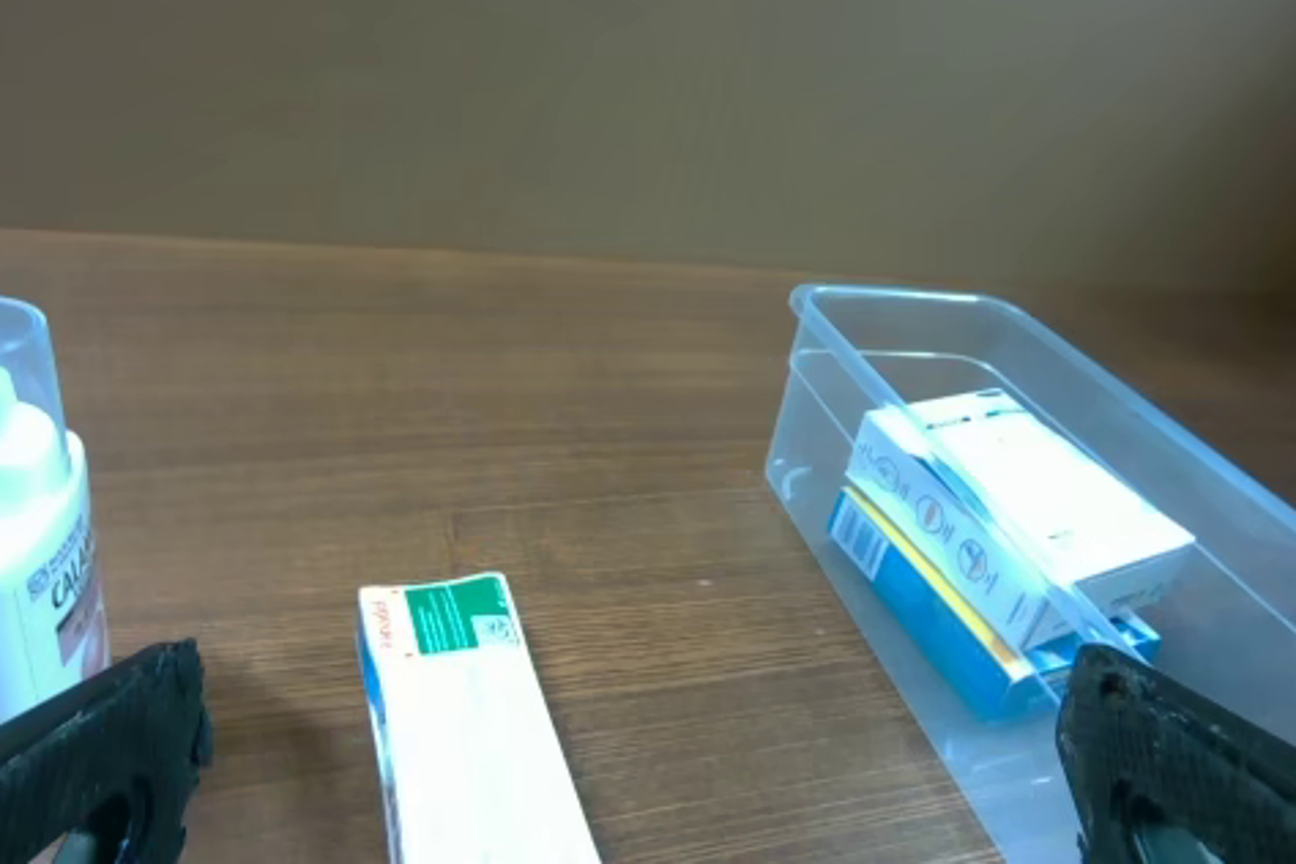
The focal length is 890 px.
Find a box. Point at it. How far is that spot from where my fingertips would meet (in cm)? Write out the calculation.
Where the fingertips would meet: at (631, 688), depth ~ 9.5 cm
Box: at (955, 457), depth ~ 32.2 cm
Ahead = object depth - fingertip depth = 32.2 - 9.5 = 22.7 cm
Right of the fingertips ~ 11.5 cm
Down from the fingertips ~ -0.3 cm
Distance = sqrt(ahead**2 + right**2 + down**2) = sqrt(22.7**2 + 11.5**2 + (-0.3)**2) = 25.4 cm
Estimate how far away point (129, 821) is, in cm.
8.3
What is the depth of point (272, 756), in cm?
26.8
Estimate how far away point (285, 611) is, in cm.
31.7
